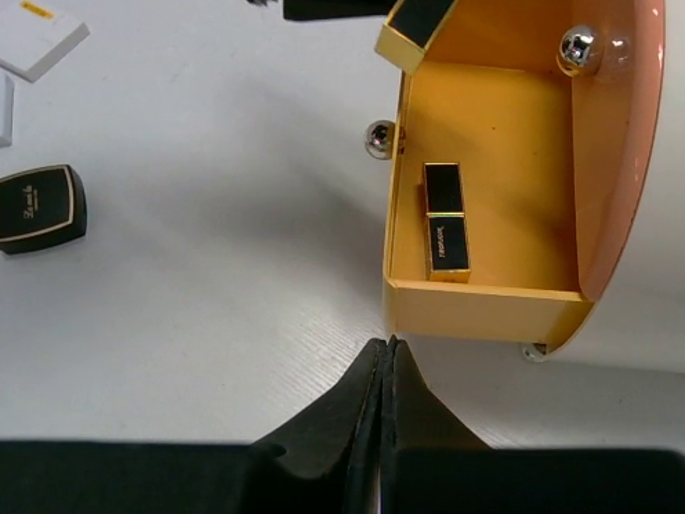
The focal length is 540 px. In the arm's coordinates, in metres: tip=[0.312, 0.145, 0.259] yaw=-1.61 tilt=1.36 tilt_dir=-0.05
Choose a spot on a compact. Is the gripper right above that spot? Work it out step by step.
Compact: pixel (35, 209)
Where the gripper would land: (389, 479)
Error right in the picture ~ -0.285 m
Error up in the picture ~ 0.195 m
Picture right, in the arm's axes = (cos(yaw), sin(yaw)) = (cos(-1.61), sin(-1.61)) = (-0.039, -0.999)
Picture up, in the arm's axes = (-sin(yaw), cos(yaw)) = (0.999, -0.039)
Move = error right * picture right + error up * picture up = -0.285 * (-0.039, -0.999) + 0.195 * (0.999, -0.039) = (0.206, 0.277) m
New position = tip + move = (0.312, 0.145) + (0.206, 0.277) = (0.518, 0.422) m
Distance to move = sqrt(0.206**2 + 0.277**2) = 0.345 m
Lined up (within 0.02 m)? 0.345 >= 0.02, so no
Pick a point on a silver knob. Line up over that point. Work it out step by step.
Silver knob: pixel (579, 47)
Where the gripper would land: (389, 479)
Error right in the picture ~ 0.082 m
Error up in the picture ~ 0.155 m
Picture right, in the arm's axes = (cos(yaw), sin(yaw)) = (cos(-1.61), sin(-1.61)) = (-0.039, -0.999)
Picture up, in the arm's axes = (-sin(yaw), cos(yaw)) = (0.999, -0.039)
Move = error right * picture right + error up * picture up = 0.082 * (-0.039, -0.999) + 0.155 * (0.999, -0.039) = (0.152, -0.088) m
New position = tip + move = (0.312, 0.145) + (0.152, -0.088) = (0.464, 0.057) m
Distance to move = sqrt(0.152**2 + (-0.088)**2) = 0.176 m
Lined up already (within 0.02 m)? 0.176 >= 0.02, so no
